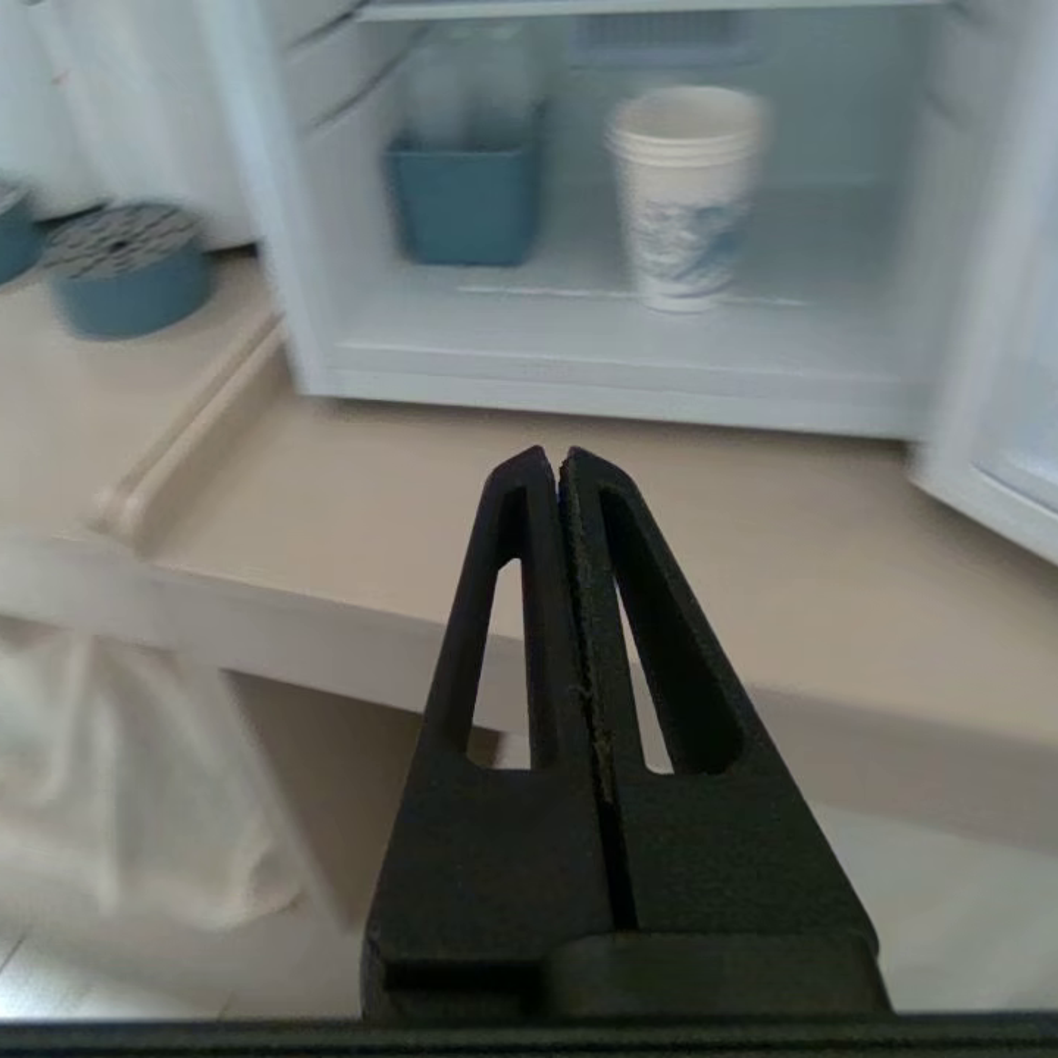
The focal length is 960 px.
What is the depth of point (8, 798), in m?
1.005
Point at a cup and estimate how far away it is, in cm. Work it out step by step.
Location: (686, 137)
Edge pixels: (688, 85), (688, 310)
Size in pixels = 310 - 85 = 225 px
Real size ≈ 11.2 cm
Depth = focal length · real size / size in pixels = 960 · 11.2 / 225 = 47.8 cm
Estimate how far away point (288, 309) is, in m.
0.543
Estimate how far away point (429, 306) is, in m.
0.561
